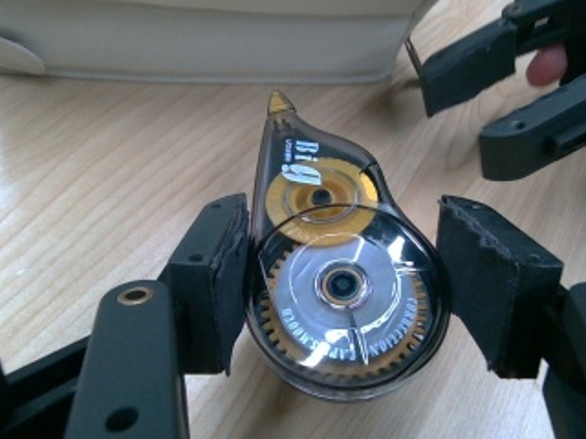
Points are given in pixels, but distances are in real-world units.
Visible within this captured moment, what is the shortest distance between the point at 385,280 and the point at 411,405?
0.202 feet

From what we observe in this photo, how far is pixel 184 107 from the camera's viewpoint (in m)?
0.19

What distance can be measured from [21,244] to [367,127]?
152 mm

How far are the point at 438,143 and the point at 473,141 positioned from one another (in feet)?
0.06

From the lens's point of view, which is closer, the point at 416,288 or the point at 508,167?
the point at 416,288

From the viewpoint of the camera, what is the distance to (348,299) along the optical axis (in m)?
0.08

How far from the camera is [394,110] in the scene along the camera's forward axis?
0.668 feet

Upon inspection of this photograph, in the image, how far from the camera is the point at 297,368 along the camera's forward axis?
0.08 meters

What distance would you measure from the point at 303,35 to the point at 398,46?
4.8 cm

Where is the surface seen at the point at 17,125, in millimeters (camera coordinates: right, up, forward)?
(-117, 40, 172)

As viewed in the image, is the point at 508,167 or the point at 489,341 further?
the point at 508,167

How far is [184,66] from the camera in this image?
186mm

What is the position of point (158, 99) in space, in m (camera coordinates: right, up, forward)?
(-0.063, 0.057, 0.189)

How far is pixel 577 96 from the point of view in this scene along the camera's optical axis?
0.12m

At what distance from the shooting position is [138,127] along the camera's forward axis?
178mm

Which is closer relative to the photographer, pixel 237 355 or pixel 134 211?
pixel 237 355

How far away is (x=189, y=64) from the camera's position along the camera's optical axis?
0.19m

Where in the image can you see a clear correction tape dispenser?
[341,302]
